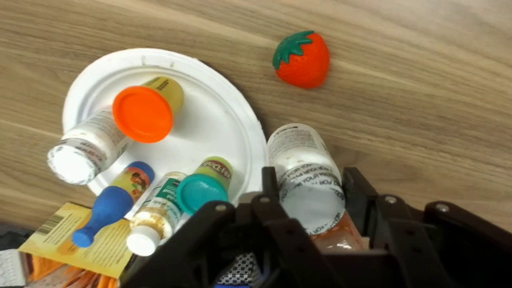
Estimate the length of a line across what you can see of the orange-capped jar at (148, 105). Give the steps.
Real size ≈ 4.8 cm
Edges: (141, 85), (161, 139)
Apparent size = √((161 - 141)² + (139 - 85)²) = 58 px
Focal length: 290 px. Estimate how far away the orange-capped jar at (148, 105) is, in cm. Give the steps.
Distance from the camera = focal length × real size / apparent size = 290 × 4.8 / 58 = 24.0 cm
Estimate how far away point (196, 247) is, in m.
0.10
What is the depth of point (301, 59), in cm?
22.4
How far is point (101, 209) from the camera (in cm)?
27.1
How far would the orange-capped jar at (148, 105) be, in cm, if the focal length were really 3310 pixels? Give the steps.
Distance from the camera = focal length × real size / apparent size = 3310 × 4.8 / 58 = 273.9 cm
